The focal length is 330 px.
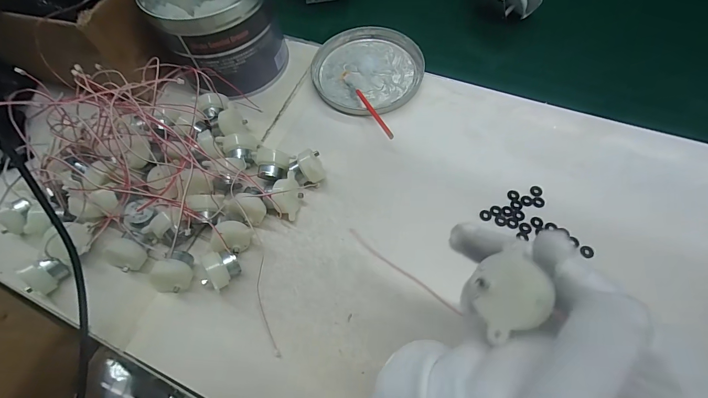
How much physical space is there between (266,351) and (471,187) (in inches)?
9.24

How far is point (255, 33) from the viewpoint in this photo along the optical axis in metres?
0.348

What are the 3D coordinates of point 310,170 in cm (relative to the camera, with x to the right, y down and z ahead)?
(-4.1, -2.7, 30.8)

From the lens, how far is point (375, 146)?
13.58 inches

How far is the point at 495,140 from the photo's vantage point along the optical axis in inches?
13.16

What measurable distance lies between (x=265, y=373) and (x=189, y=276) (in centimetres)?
10.4

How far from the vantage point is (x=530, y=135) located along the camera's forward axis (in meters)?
0.335

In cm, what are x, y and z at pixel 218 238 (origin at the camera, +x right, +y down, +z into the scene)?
(-11.6, 3.3, 27.8)

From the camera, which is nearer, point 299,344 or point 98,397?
point 299,344

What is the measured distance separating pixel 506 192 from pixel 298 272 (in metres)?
0.210

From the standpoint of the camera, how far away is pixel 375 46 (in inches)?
16.06

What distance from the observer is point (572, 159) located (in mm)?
325

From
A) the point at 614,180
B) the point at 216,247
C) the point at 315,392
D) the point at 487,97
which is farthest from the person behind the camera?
the point at 487,97

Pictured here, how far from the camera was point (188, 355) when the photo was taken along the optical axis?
0.266m

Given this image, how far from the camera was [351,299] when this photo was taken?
0.278 meters

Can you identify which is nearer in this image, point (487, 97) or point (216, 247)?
point (216, 247)

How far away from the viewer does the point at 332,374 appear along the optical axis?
0.252 m

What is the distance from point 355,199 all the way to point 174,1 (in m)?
0.317

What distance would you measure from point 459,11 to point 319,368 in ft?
1.650

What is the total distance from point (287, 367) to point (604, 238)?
0.949ft

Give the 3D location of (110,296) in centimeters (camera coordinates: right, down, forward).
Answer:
(-21.7, 8.7, 29.0)

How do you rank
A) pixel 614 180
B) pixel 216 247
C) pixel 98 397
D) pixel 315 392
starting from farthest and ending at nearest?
pixel 98 397 → pixel 614 180 → pixel 216 247 → pixel 315 392

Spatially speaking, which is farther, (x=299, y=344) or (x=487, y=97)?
(x=487, y=97)
